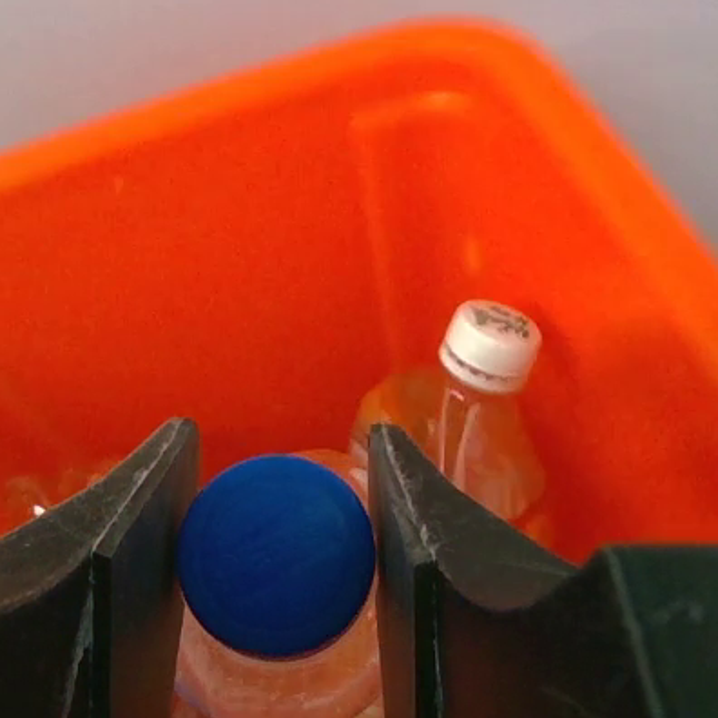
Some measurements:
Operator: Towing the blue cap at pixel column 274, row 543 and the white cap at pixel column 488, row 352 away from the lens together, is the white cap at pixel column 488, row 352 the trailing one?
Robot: no
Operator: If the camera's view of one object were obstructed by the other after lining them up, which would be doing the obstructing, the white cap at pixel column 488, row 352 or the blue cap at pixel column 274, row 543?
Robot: the blue cap
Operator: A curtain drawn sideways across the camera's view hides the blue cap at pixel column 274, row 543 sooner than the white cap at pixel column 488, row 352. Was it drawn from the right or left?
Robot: left
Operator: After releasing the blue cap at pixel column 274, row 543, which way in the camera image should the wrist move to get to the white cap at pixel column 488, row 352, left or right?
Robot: right
